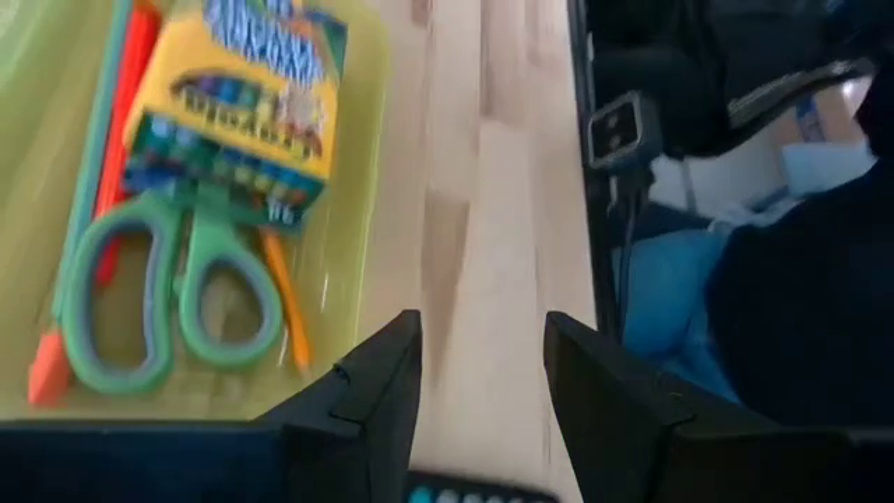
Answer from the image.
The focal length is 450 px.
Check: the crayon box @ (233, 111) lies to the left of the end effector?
Yes

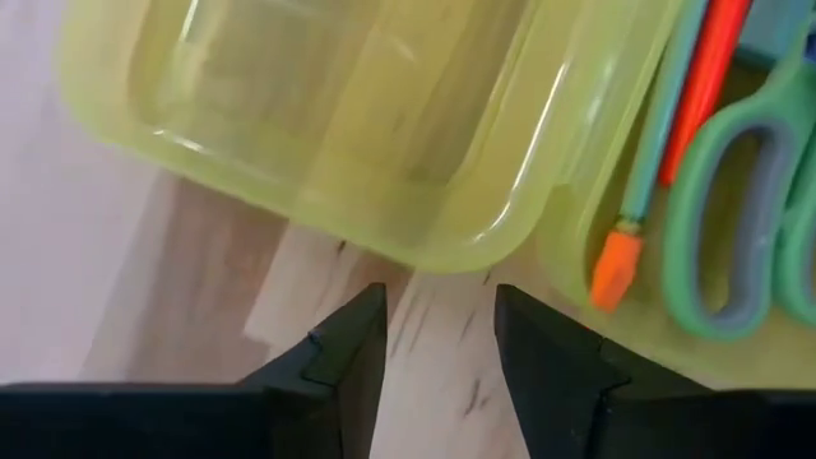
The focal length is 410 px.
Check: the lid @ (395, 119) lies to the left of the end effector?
Yes

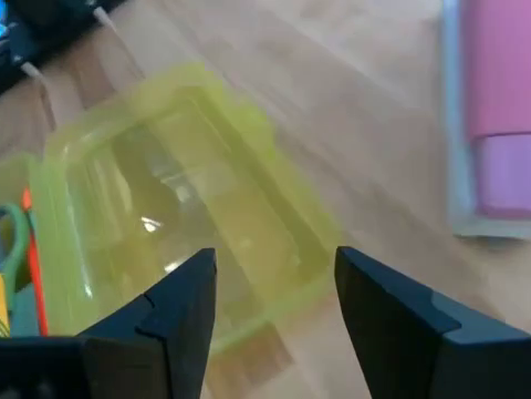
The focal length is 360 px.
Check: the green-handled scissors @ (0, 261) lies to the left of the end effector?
Yes

